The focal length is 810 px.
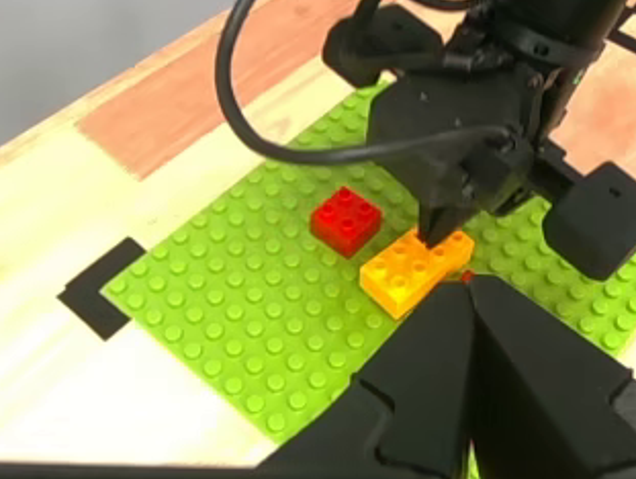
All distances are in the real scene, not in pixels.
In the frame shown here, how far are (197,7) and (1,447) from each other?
107.8cm

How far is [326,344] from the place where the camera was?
1.517ft

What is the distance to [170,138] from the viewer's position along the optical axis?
1.840 feet

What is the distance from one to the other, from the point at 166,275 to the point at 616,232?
10.48 inches

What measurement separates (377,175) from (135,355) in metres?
0.19

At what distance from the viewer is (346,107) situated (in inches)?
22.76

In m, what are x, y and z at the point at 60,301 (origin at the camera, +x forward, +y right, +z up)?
(0.482, -0.147, -0.035)

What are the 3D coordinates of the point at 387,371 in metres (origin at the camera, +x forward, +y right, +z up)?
(0.075, 0.007, -0.012)

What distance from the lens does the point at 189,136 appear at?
1.844 ft

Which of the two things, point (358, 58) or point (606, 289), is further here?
point (606, 289)

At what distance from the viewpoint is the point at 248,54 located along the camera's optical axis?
61.6 cm

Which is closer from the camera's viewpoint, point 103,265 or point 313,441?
point 313,441

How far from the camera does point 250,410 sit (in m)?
0.44

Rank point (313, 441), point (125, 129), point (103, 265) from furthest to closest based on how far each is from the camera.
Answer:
1. point (125, 129)
2. point (103, 265)
3. point (313, 441)

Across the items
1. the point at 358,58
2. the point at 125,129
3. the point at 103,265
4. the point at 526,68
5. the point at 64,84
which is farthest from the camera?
the point at 64,84

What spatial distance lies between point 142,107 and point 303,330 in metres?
0.22

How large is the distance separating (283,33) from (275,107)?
3.34 inches

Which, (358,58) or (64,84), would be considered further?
(64,84)

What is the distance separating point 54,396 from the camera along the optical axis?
44.8 centimetres

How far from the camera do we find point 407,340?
0.08m

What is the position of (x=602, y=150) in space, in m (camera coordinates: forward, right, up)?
(0.555, 0.203, 0.063)

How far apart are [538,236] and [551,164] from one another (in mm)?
146

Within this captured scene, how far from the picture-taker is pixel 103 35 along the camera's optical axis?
4.152ft
